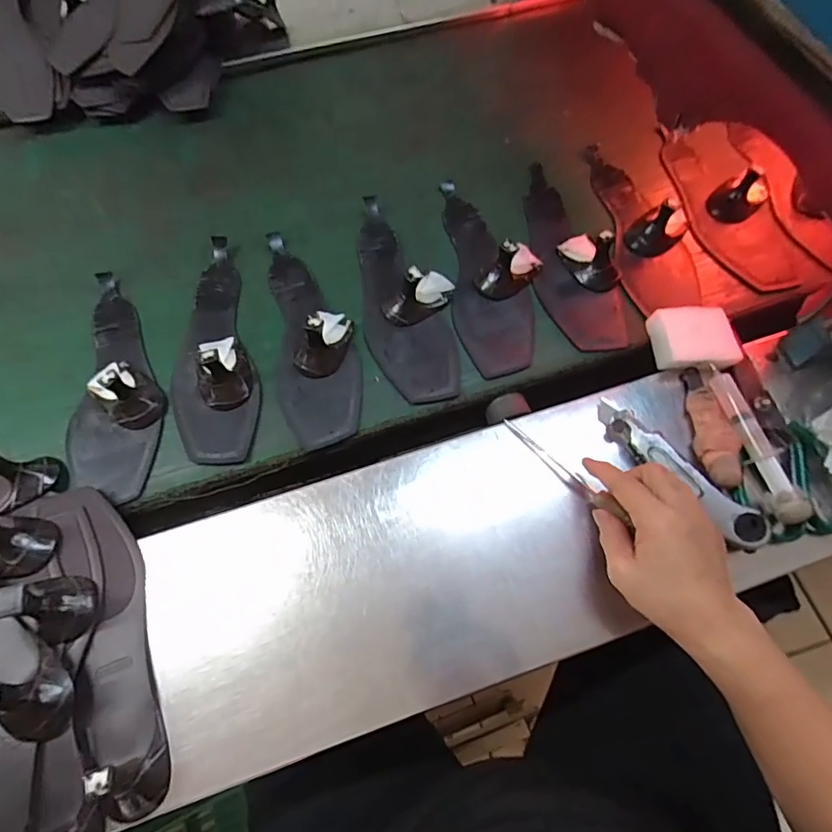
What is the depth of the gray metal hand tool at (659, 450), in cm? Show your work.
Edges: (597, 412), (765, 544)
Physical span across the view ~ 18.2 cm
Span in the image = sqrt((765 - 597)**2 + (544 - 412)**2) = 214 px
Focal length ~ 500 px
Depth = focal length * physical span / span in the image = 500 * 18.2 / 214 = 42.5 cm
